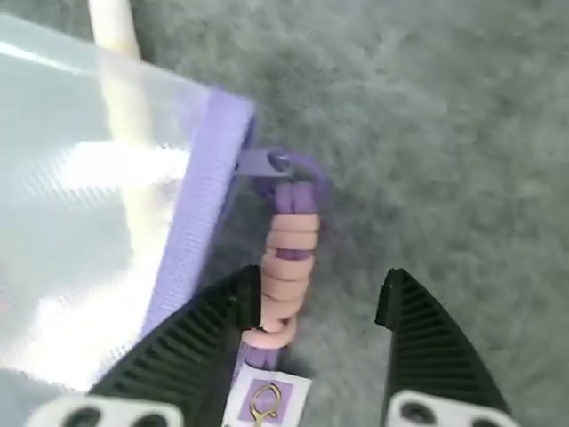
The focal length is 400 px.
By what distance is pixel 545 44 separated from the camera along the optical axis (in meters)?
0.133

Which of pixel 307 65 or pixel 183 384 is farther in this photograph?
pixel 307 65

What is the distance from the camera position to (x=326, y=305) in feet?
0.455

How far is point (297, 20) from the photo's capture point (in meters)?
0.128

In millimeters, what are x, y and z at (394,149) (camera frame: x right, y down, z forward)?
(34, -21, 134)

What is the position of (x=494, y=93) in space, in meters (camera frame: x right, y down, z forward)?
(0.067, -0.040, 0.133)

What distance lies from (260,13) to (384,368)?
0.415ft

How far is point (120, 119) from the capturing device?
0.417 ft

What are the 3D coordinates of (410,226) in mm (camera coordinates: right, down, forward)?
(40, 4, 137)

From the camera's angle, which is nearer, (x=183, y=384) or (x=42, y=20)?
(x=183, y=384)

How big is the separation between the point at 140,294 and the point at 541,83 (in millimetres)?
151

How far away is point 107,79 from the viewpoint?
0.413 ft

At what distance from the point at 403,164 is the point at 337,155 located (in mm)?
22

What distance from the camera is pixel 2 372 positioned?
0.135 metres

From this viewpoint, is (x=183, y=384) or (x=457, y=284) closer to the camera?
(x=183, y=384)

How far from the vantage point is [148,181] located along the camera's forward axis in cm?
13.0

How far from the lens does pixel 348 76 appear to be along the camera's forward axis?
131 millimetres

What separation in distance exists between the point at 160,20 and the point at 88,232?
0.071m

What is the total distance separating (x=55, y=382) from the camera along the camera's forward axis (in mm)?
136

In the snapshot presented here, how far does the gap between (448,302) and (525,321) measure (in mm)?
29

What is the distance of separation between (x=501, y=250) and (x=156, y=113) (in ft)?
0.408
